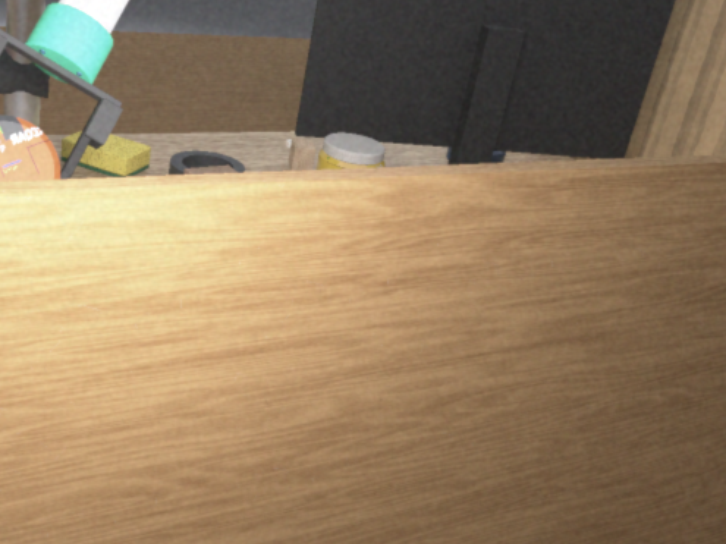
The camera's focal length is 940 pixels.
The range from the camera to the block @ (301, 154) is 1.46 m.
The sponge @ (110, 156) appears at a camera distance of 1.30 m.
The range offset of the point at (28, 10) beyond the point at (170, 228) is 0.47 m.
